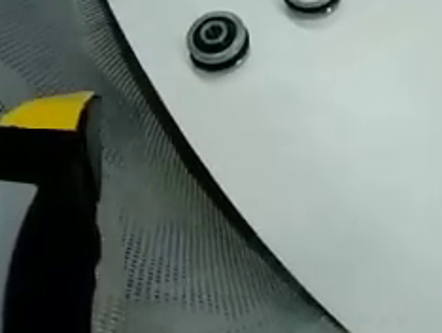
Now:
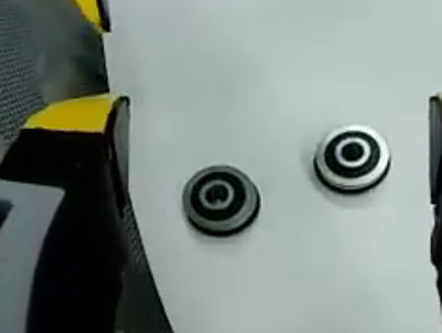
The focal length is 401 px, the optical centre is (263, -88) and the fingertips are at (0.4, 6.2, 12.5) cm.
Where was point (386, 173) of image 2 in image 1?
out of view
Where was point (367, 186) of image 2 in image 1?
[326, 4]
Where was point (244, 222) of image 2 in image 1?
[237, 53]
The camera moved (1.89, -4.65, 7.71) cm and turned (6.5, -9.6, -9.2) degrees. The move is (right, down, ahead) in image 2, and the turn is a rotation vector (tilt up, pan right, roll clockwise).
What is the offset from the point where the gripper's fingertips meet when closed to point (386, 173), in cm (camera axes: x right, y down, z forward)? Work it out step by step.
In image 1: out of view, so can't triangulate
Depth ≈ 18.2 cm
Right of the camera ≈ 6.8 cm
Down from the camera ≈ 14.6 cm
From the fingertips = (right, down, depth) - fingertips = (6.8, 14.6, 18.2) - (0.4, 6.2, 12.5) = (6.4, 8.4, 5.7) cm
Between the fingers? no
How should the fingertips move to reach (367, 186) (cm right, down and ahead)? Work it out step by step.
In image 1: (326, 4)
Lens distortion: too large to triangulate
Depth ≈ 17.3 cm
Right of the camera ≈ 5.6 cm
Down from the camera ≈ 14.7 cm
From the fingertips = (right, down, depth) - fingertips = (5.6, 14.7, 17.3) - (0.4, 6.2, 12.5) = (5.2, 8.5, 4.8) cm
Between the fingers? no
